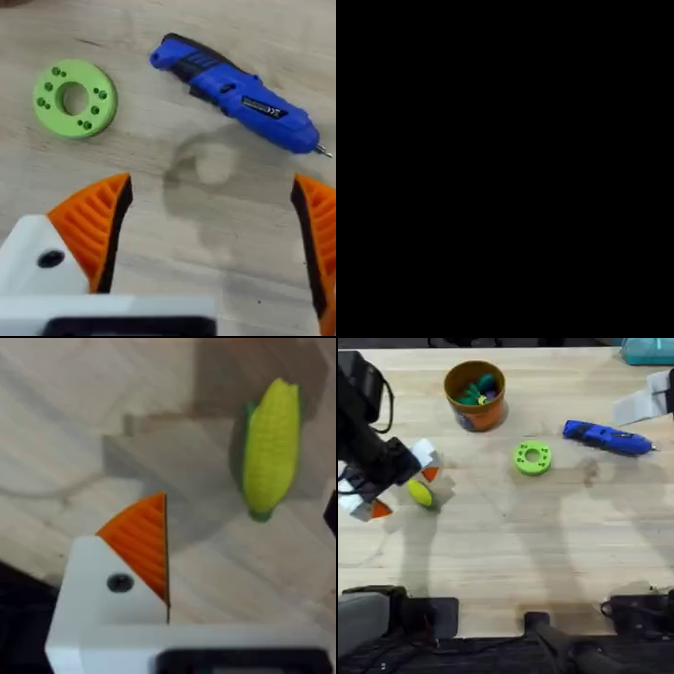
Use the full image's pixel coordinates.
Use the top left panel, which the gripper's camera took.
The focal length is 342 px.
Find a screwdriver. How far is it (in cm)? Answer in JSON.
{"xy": [237, 91], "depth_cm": 36.1}
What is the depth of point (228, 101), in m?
0.36
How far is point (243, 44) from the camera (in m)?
0.40
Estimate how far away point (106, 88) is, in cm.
38.0
